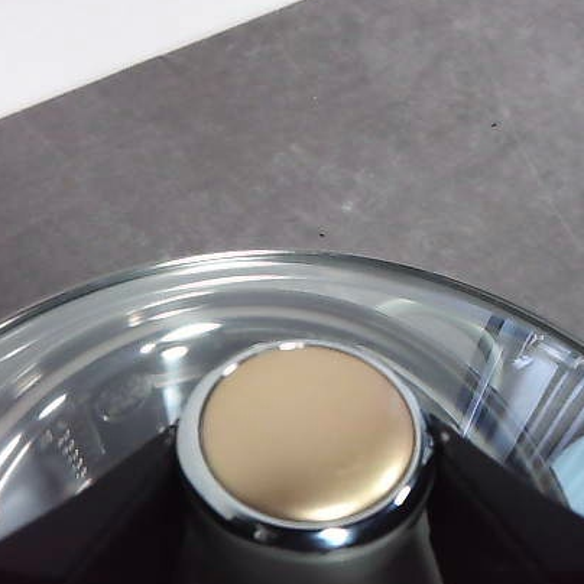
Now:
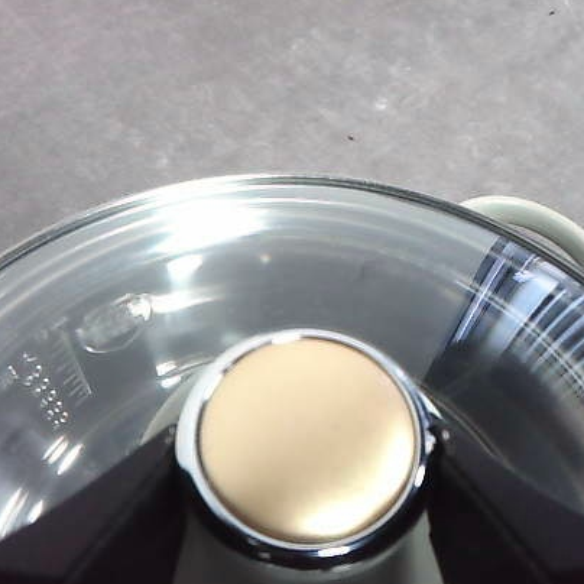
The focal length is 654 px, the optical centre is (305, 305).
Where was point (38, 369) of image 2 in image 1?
[67, 433]
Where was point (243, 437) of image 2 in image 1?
moved
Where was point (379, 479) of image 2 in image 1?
moved
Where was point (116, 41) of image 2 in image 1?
[127, 158]
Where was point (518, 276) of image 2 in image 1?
moved
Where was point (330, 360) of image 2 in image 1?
moved
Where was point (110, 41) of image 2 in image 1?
[123, 158]
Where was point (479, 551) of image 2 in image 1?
on the gripper
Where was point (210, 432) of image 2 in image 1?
moved
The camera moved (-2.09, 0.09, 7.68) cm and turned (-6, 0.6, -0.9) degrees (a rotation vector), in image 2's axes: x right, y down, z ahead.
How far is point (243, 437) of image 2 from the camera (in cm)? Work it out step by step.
Same point in image 1: it moved, so can't triangulate
Depth: about 10.4 cm
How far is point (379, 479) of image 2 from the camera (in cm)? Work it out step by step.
Same point in image 1: it moved, so can't triangulate
Depth: about 10.0 cm
